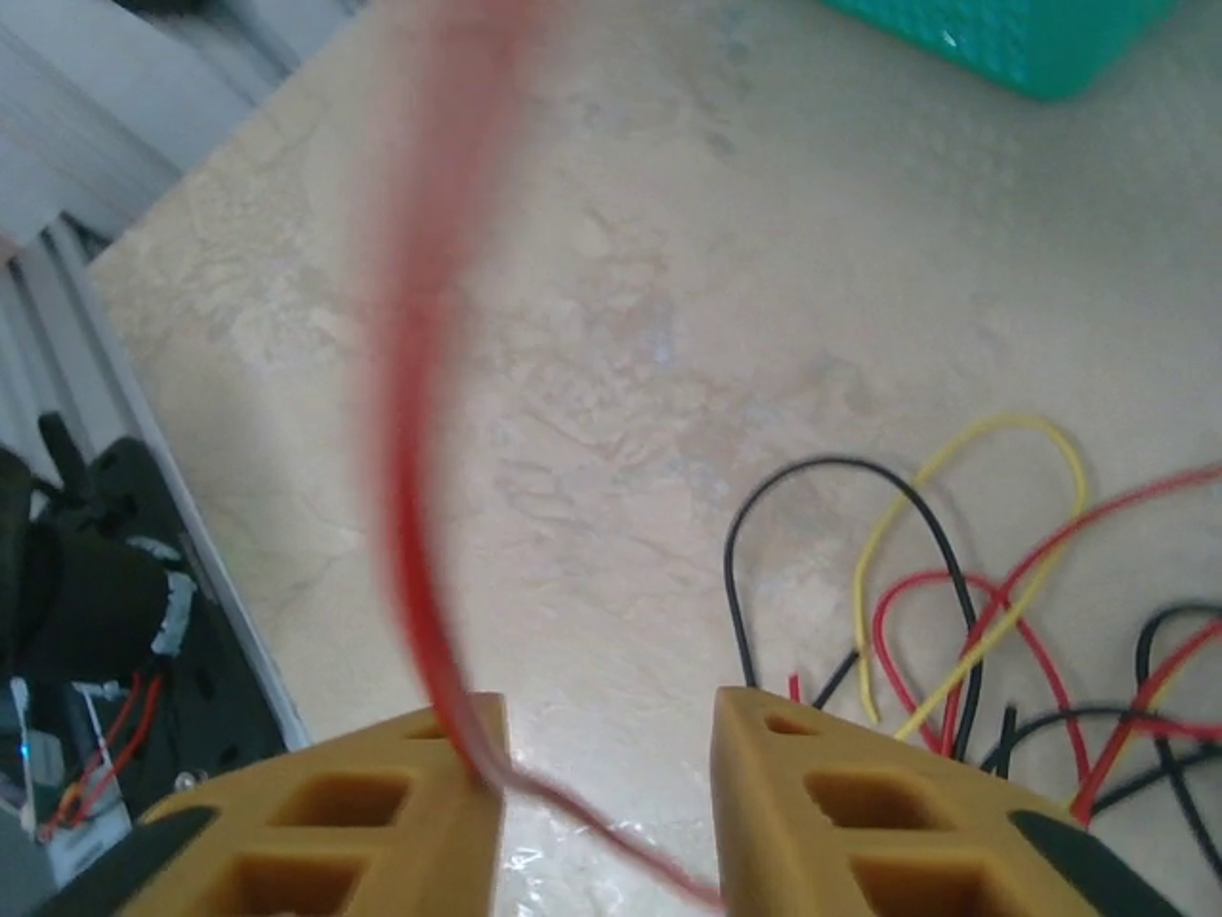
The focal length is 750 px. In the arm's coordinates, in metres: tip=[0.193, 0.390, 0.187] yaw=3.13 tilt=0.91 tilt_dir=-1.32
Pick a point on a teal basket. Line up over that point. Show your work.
Teal basket: at (1045, 48)
Going straight down, the gripper lands at: (780, 757)
Offset right in the picture ≈ 0.114 m
Offset up in the picture ≈ 0.226 m
Picture right, in the arm's axes = (cos(yaw), sin(yaw)) = (cos(3.13), sin(3.13)) = (-1.000, 0.012)
Picture up, in the arm's axes = (-sin(yaw), cos(yaw)) = (-0.012, -1.000)
Move = offset right × picture right + offset up × picture up = 0.114 × (-1.000, 0.012) + 0.226 × (-0.012, -1.000) = (-0.117, -0.225) m
Goal = tip + move = (0.193, 0.390) + (-0.117, -0.225) = (0.076, 0.165) m
Distance to move = √((-0.117)² + (-0.225)²) = 0.254 m
Lined up to begin with (within 0.02 m)? 0.254 ≥ 0.02, so no
